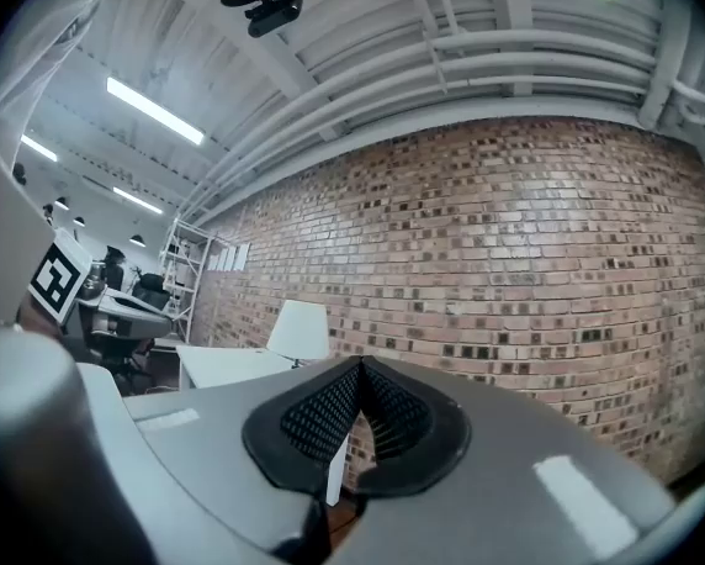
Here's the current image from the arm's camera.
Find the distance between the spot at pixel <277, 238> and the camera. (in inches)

~59.6 in

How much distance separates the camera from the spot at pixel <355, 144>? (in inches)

~51.5 in

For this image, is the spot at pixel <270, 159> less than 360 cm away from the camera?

Yep

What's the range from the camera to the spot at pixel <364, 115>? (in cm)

~140.1 cm

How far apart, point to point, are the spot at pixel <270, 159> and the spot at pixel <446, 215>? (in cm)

~237.4 cm

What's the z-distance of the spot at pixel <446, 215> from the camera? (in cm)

~83.5 cm

